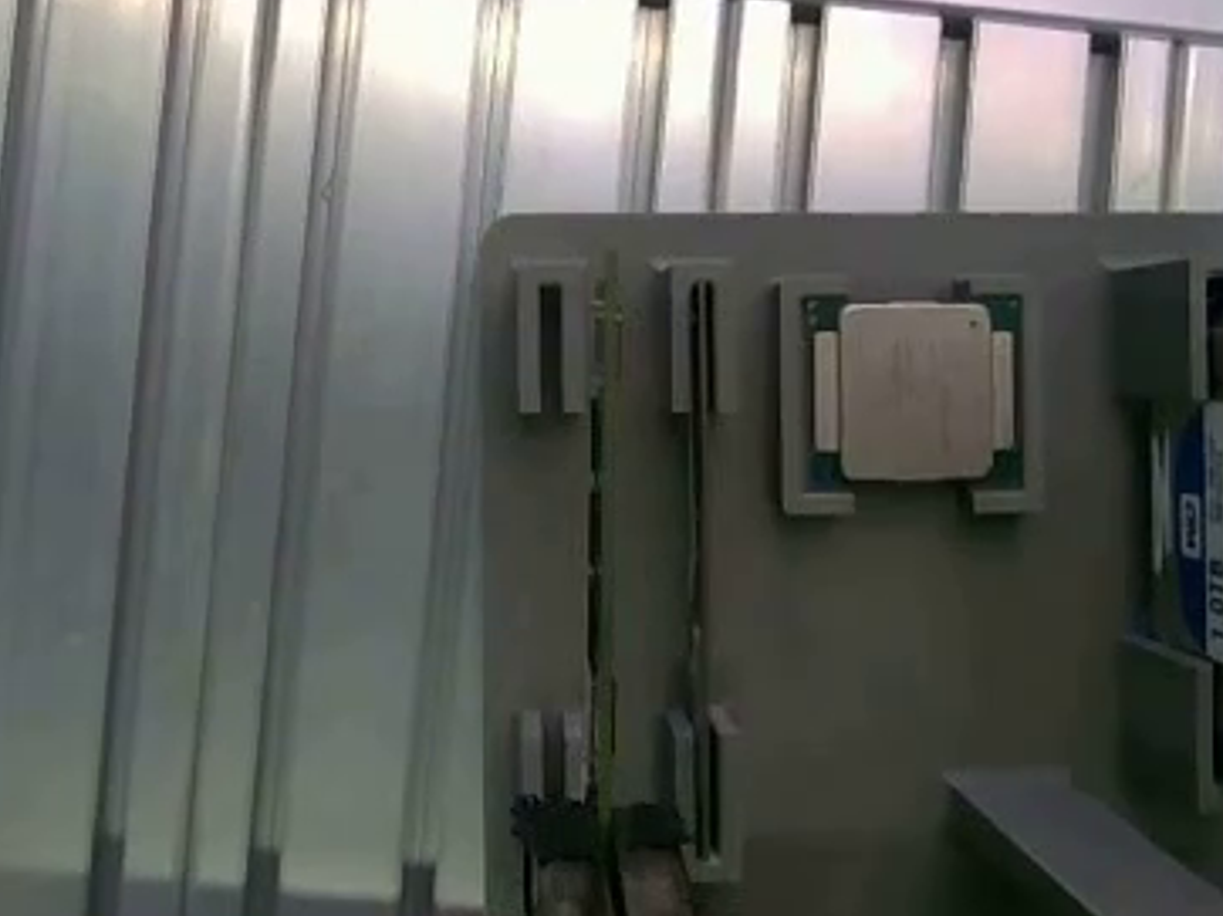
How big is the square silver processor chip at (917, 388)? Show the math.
Actual span ≈ 4.3 cm
Opposite edges: (917, 305), (917, 481)
Span in pixels = 481 - 305 = 176 px
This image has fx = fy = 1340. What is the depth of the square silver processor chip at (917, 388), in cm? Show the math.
Distance from the camera = focal length × actual span / span in pixels = 1340 × 4.3 / 176 = 32.7 cm
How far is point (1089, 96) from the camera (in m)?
0.350
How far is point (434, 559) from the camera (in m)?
0.337
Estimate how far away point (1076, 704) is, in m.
0.336
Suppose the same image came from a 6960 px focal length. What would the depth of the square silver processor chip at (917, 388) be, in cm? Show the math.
Distance from the camera = focal length × actual span / span in pixels = 6960 × 4.3 / 176 = 170.0 cm
